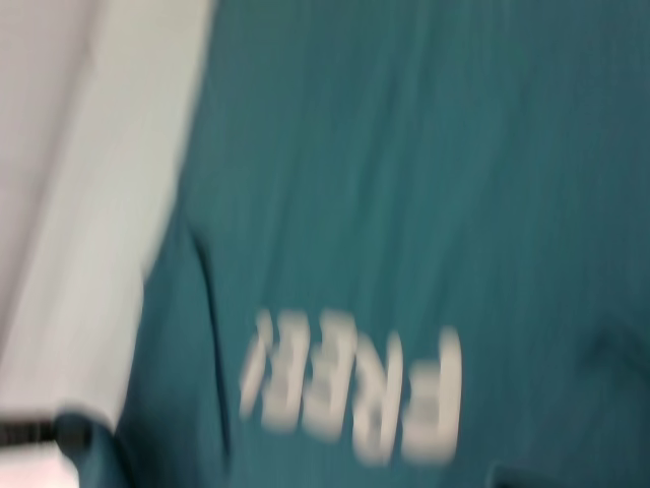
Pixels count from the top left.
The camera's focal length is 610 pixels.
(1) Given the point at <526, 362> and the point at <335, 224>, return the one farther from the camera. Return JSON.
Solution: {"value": "point at <335, 224>"}
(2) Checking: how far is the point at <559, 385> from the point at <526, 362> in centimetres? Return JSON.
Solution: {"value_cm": 1.8}
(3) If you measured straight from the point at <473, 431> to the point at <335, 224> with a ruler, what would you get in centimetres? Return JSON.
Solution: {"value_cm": 16.9}
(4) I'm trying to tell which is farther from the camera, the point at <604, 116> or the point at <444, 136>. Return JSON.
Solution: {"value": "point at <444, 136>"}
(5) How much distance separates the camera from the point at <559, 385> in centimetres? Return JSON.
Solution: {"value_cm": 27.1}
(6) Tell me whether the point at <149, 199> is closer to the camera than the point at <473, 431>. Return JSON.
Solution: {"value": false}
